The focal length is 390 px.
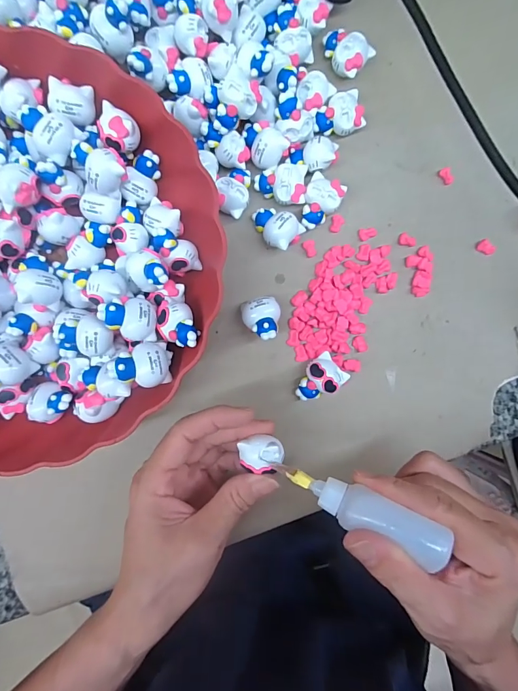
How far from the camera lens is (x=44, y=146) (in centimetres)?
22.5

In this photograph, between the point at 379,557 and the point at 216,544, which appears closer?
the point at 379,557

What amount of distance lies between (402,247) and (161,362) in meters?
0.189

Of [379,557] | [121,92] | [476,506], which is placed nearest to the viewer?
[379,557]

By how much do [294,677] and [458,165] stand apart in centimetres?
35.4

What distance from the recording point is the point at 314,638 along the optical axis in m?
0.260

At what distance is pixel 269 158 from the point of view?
0.260 m

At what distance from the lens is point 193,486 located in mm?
245

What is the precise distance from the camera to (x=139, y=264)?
0.231 metres

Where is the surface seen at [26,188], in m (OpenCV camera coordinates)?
(-0.133, -0.090, 0.220)

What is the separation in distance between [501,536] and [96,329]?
0.240 metres

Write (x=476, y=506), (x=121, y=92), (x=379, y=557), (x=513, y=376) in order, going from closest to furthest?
(x=379, y=557) → (x=476, y=506) → (x=121, y=92) → (x=513, y=376)

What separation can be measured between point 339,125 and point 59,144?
0.590 ft

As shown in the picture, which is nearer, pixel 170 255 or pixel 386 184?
pixel 170 255

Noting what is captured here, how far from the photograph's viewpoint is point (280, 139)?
0.831 ft

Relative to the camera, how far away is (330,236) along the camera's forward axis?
11.00 inches

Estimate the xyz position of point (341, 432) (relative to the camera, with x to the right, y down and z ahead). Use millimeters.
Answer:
(60, 62, 278)

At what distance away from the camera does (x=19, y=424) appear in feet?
0.824

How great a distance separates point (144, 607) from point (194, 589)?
1.04 inches

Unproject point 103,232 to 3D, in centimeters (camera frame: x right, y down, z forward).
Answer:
(-9.8, -7.1, 24.3)

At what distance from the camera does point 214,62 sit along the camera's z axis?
0.829ft

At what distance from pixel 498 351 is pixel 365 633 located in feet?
0.708

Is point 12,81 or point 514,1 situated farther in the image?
point 514,1
